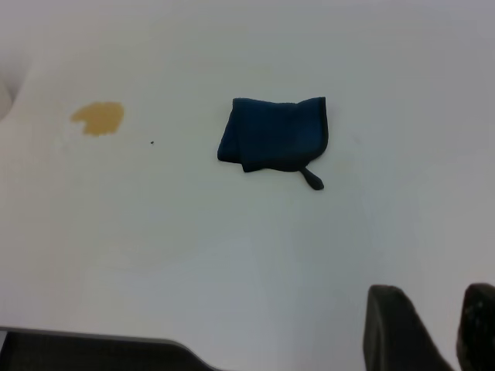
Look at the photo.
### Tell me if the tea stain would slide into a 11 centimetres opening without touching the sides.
Yes

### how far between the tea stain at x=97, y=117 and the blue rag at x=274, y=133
As the crow flies, the tea stain to the blue rag is 24.4 centimetres.

